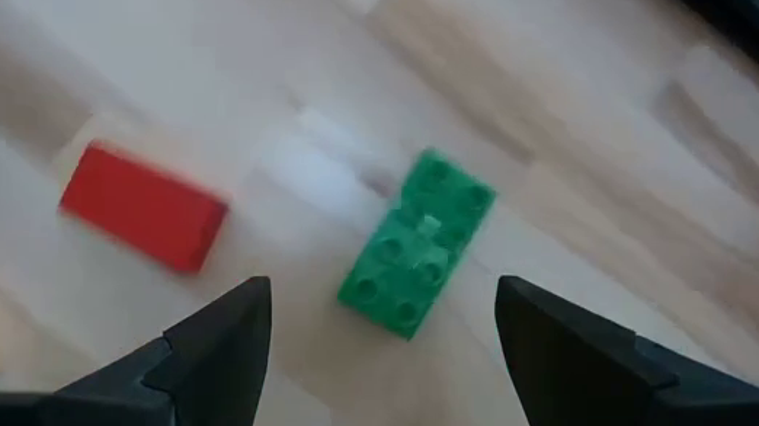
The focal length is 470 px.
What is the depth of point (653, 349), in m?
0.069
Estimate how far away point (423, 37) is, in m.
0.193
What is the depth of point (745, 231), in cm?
19.2
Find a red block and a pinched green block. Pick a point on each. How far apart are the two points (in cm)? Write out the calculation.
Red block: at (130, 198), depth: about 16.9 cm
Pinched green block: at (410, 256), depth: about 16.6 cm
Difference across the image: about 10.3 cm
Depth difference = 16.9 - 16.6 = 0.3 cm
Distance = sqrt(difference across the image^2 + depth difference^2) = sqrt(10.3^2 + 0.3^2) = 10.3 cm
